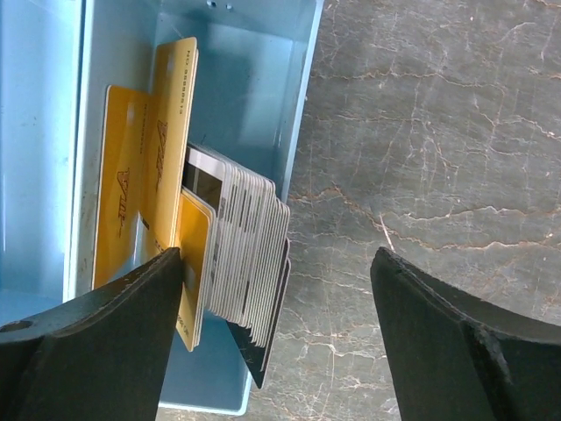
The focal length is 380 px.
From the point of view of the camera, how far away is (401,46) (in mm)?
194

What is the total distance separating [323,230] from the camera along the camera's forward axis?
216mm

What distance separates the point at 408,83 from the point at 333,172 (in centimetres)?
6.0

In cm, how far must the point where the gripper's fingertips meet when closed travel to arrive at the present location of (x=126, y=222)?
7.2

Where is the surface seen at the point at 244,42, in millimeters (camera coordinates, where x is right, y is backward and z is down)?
(-18, -190, -84)

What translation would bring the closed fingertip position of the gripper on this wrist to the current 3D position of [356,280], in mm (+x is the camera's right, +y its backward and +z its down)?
(46, -74, 24)

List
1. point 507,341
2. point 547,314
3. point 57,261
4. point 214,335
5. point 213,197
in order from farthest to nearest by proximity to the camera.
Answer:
point 547,314, point 57,261, point 214,335, point 213,197, point 507,341

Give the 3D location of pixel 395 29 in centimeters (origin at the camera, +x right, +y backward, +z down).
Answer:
(5.9, -19.2, -9.2)

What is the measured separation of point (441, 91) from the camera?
0.655ft

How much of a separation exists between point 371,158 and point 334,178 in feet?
0.07

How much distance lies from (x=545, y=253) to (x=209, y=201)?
205 mm

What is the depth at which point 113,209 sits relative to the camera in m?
0.16

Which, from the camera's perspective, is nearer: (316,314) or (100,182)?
(100,182)

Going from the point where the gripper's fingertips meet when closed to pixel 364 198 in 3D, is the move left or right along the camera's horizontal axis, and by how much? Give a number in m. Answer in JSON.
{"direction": "right", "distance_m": 0.048}

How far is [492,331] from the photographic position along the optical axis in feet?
0.22

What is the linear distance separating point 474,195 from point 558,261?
7.0 centimetres

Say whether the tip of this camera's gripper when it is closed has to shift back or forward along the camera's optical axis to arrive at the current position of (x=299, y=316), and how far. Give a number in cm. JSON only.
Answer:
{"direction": "forward", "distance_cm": 7.9}

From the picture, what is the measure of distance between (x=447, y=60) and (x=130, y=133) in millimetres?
161

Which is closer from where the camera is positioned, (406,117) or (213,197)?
(213,197)

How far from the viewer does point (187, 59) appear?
0.14 m

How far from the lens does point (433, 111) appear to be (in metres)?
0.20

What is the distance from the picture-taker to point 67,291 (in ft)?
0.47

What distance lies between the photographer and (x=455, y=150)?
0.21 meters

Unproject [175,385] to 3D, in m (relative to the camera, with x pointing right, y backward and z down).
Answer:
(-0.045, -0.163, 0.076)

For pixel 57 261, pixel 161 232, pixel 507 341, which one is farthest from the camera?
pixel 57 261

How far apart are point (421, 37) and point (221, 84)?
0.10m

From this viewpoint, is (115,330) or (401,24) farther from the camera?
(401,24)
